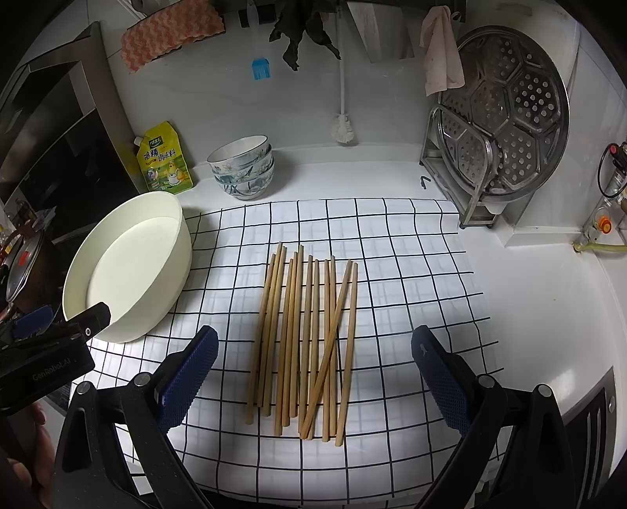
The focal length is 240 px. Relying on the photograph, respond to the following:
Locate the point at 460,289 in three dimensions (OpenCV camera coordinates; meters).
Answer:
(0.208, 0.033, 0.299)

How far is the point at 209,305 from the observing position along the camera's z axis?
315 mm

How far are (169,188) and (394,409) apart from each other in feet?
1.992

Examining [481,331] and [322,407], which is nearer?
[322,407]

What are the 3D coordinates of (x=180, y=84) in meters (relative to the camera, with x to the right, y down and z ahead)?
(-0.270, -0.367, 0.322)

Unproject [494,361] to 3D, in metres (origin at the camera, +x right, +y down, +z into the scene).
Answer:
(0.235, 0.124, 0.233)

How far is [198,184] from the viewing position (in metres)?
0.504

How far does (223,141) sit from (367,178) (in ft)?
1.061

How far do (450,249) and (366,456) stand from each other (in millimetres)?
316

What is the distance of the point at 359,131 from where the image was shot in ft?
1.475

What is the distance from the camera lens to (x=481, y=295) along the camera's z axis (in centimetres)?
28.9

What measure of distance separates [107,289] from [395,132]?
25.82 inches

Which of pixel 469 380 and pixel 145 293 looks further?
pixel 145 293

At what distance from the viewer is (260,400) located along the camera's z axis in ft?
0.779

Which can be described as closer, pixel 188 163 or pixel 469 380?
pixel 469 380

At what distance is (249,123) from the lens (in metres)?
0.423

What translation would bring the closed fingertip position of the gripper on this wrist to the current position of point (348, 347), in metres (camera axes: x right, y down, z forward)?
(0.039, 0.058, 0.140)

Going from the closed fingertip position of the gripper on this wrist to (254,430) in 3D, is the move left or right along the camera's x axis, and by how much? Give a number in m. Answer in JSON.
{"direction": "left", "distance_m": 0.068}

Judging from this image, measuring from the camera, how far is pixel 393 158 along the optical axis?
19.36 inches

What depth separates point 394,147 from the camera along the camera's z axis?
47.2 centimetres

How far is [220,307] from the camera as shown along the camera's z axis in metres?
0.312

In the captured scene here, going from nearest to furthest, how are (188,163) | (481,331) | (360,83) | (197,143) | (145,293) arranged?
(145,293)
(481,331)
(360,83)
(197,143)
(188,163)

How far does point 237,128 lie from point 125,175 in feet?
0.917

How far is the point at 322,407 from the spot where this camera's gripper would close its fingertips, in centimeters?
15.7

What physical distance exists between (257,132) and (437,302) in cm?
46.5

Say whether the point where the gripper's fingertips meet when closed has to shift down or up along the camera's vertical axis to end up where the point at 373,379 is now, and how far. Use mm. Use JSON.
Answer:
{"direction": "down", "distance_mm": 91}

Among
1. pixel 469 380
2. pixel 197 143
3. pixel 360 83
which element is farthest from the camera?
pixel 197 143
